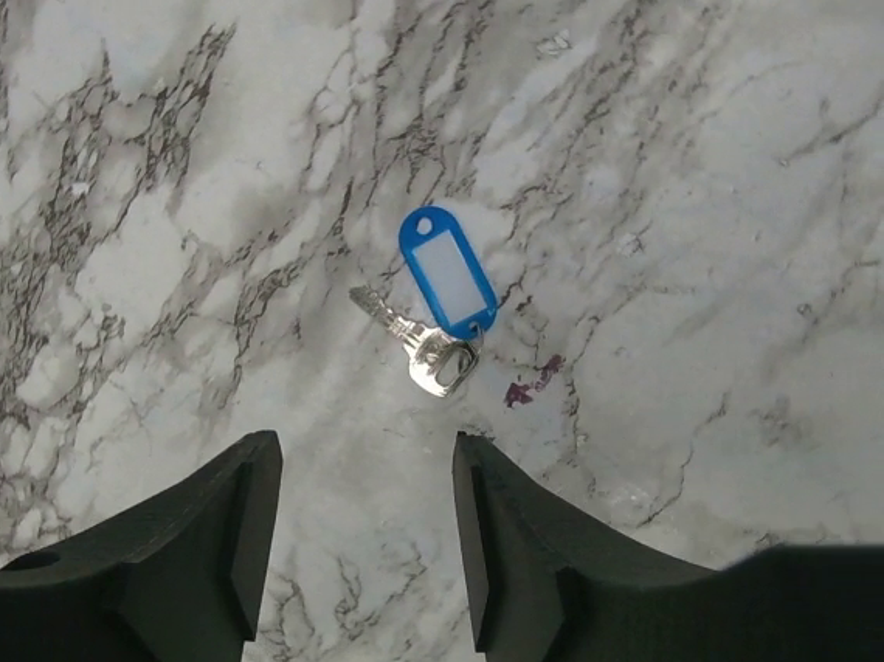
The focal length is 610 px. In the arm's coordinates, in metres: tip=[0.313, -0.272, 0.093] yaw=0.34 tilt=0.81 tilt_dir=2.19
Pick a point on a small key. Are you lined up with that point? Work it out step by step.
Small key: at (430, 349)
Where the gripper would land if lowered vertically: (433, 405)
Error right in the image ~ -0.001 m
Error up in the image ~ 0.021 m
Image right, in the arm's axes = (cos(yaw), sin(yaw)) = (cos(0.34), sin(0.34)) = (0.943, 0.333)
Image up, in the arm's axes = (-sin(yaw), cos(yaw)) = (-0.333, 0.943)
Move = error right * image right + error up * image up = -0.001 * (0.943, 0.333) + 0.021 * (-0.333, 0.943) = (-0.008, 0.019) m
Target = tip + move = (0.313, -0.272) + (-0.008, 0.019) = (0.305, -0.253) m
Distance to move = sqrt((-0.008)**2 + 0.019**2) = 0.021 m
Lined up (within 0.02 m)? 0.021 >= 0.02, so no
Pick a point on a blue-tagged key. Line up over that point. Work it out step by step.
Blue-tagged key: at (447, 272)
Where the gripper would land if lowered vertically: (433, 405)
Error right in the image ~ 0.005 m
Error up in the image ~ 0.048 m
Image right, in the arm's axes = (cos(yaw), sin(yaw)) = (cos(0.34), sin(0.34)) = (0.943, 0.333)
Image up, in the arm's axes = (-sin(yaw), cos(yaw)) = (-0.333, 0.943)
Move = error right * image right + error up * image up = 0.005 * (0.943, 0.333) + 0.048 * (-0.333, 0.943) = (-0.011, 0.047) m
Target = tip + move = (0.313, -0.272) + (-0.011, 0.047) = (0.302, -0.225) m
Distance to move = sqrt((-0.011)**2 + 0.047**2) = 0.048 m
Lined up already (within 0.02 m)? 0.048 >= 0.02, so no
